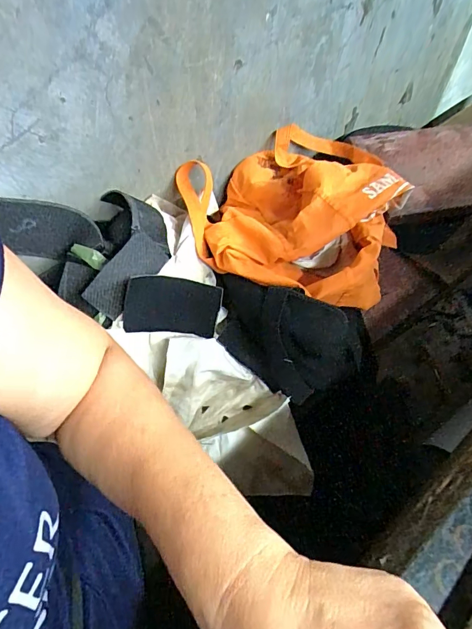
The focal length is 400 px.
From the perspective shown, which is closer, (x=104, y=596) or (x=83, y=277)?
(x=104, y=596)

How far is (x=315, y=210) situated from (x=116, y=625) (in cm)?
47.4

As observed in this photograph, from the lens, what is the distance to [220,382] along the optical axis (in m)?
0.51

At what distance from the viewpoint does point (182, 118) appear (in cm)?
51.4

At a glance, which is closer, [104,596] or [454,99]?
[104,596]

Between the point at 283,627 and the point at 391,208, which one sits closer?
the point at 283,627

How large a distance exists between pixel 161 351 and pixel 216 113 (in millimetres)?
327

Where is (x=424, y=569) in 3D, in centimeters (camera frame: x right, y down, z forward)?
(11.2, 15.1, 23.6)

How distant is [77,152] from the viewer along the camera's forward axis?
45.6 cm

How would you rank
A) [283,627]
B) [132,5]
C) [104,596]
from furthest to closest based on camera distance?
[132,5] → [104,596] → [283,627]

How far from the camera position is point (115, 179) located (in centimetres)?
51.3

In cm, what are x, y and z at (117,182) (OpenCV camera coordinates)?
(-15.4, -17.2, 51.8)

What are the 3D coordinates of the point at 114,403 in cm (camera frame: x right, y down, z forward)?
(-8.1, 5.9, 26.7)

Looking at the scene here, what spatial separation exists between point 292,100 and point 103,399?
54.0 cm

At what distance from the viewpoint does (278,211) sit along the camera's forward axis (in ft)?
2.06

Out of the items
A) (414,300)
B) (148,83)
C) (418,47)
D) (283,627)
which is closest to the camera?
(283,627)

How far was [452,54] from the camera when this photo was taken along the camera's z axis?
82.0 centimetres

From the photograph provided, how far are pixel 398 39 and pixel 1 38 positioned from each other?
63.2cm

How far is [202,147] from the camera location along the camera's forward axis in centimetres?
56.1

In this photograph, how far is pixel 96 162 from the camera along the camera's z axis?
47.9cm

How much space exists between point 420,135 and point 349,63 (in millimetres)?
171

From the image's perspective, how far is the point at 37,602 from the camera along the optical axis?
0.20 m

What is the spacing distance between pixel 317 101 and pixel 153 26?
0.31 metres
